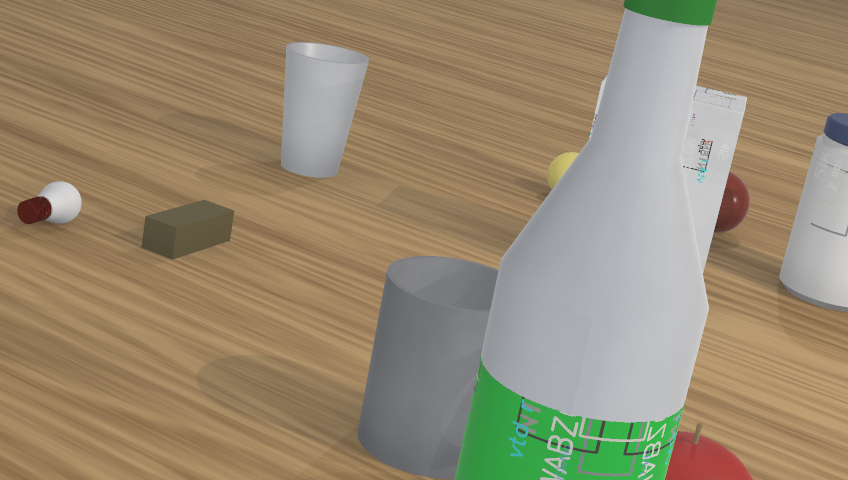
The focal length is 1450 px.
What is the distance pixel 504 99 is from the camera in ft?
5.496

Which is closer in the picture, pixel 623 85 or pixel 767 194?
pixel 623 85

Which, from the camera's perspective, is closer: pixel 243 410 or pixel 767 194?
pixel 243 410

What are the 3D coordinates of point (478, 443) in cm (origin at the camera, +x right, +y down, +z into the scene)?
(2.0, 7.3, 52.0)

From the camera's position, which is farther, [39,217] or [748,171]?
[748,171]

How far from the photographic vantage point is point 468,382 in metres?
0.741

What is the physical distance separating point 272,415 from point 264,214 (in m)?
0.349

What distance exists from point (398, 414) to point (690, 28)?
0.334 m

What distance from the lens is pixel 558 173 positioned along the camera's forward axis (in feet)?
4.253

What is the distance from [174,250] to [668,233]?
0.560 m

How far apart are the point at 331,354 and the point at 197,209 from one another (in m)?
0.198

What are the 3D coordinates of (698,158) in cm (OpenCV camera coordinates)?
(19.9, -5.9, 105.0)

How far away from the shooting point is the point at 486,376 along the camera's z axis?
0.516 m

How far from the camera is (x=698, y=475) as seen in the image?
0.662 meters

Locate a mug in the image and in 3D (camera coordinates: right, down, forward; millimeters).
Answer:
[425,363], at (1, 63, 738)

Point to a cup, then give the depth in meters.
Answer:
[319, 106], 1.211 meters

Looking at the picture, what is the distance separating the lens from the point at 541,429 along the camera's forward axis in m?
0.499

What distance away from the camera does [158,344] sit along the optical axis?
2.800 ft

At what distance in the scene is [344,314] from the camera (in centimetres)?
95.2
